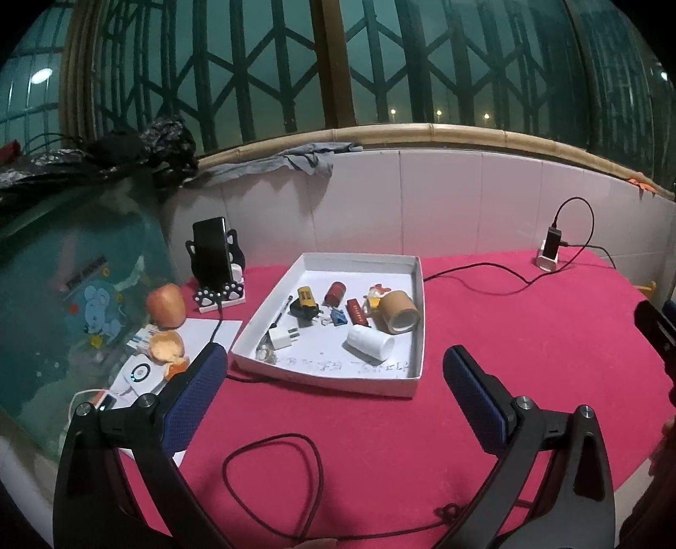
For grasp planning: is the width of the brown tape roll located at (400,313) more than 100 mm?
nope

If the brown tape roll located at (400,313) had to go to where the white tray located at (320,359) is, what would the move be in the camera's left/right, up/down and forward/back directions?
left 113 mm; down 64 mm; back 5 mm

